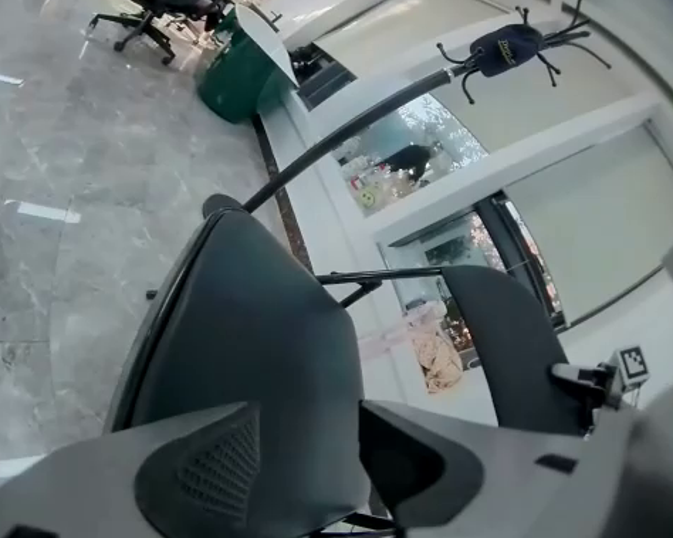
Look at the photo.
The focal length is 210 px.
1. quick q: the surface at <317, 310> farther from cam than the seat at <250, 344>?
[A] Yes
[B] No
A
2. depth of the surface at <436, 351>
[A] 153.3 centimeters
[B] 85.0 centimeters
B
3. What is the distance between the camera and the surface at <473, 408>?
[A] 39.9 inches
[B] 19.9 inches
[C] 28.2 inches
C
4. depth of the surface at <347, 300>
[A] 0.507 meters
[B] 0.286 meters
A
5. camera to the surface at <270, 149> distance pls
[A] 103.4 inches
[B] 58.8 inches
B
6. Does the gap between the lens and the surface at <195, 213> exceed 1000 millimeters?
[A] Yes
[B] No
B
